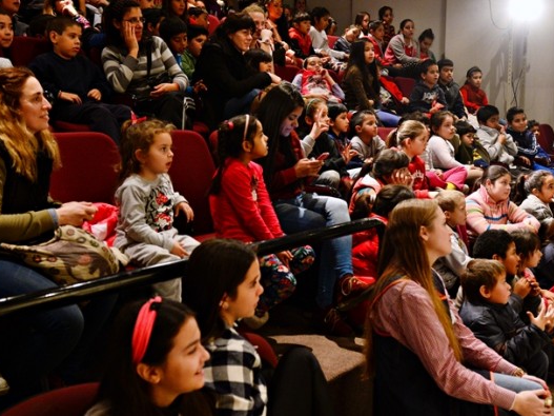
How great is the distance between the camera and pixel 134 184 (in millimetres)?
2453

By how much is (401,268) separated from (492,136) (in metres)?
4.63

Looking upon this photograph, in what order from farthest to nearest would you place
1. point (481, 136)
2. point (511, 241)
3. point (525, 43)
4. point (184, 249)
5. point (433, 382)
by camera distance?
point (525, 43), point (481, 136), point (511, 241), point (184, 249), point (433, 382)

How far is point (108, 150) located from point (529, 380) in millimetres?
1742

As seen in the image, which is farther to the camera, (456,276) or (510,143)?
(510,143)

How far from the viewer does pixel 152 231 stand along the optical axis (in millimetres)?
2399

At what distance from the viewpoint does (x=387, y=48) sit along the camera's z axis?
827cm

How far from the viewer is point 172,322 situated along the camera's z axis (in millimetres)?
1297

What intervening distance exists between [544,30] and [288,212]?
20.7 ft

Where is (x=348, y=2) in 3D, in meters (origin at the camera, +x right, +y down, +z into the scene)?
(0.98, -2.80, 9.74)

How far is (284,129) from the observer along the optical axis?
3.36 metres

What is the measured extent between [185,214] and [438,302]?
3.32ft

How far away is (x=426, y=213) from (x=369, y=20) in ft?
23.5

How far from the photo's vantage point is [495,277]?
2749mm

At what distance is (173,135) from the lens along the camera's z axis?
121 inches

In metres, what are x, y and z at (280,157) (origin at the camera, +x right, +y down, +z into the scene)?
(0.02, -0.24, 3.38)

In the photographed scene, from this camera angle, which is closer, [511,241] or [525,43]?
[511,241]

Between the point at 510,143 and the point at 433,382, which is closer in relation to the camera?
the point at 433,382

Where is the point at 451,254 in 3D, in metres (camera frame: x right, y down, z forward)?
(0.78, 0.21, 3.19)

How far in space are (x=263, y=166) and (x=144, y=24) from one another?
148 centimetres

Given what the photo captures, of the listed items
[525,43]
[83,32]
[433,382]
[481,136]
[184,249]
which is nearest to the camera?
[433,382]

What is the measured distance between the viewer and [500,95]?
28.7 feet

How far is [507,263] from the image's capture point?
3202 mm
